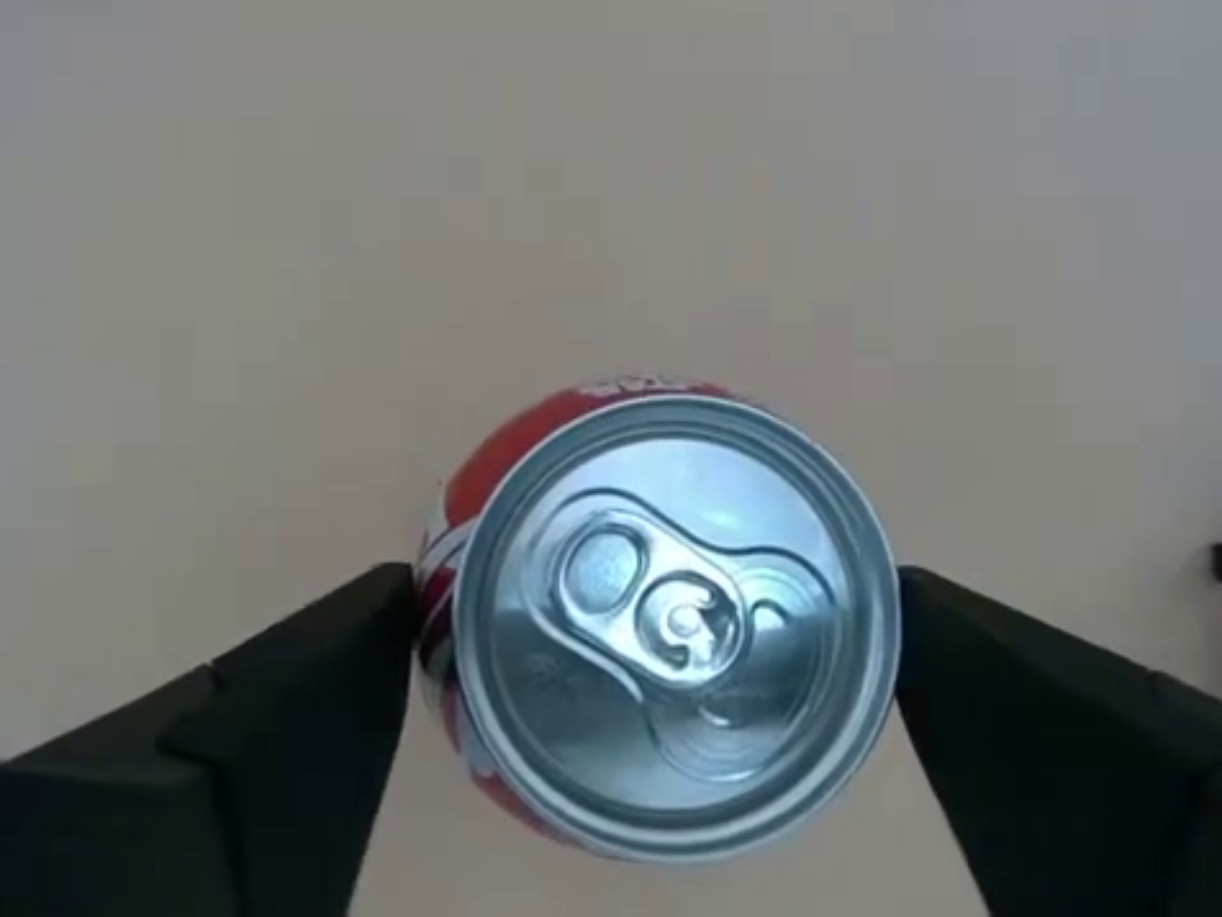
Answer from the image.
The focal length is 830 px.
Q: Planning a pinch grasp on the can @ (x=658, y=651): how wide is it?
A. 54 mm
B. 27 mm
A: A.
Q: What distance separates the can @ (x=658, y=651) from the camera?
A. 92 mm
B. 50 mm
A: A.
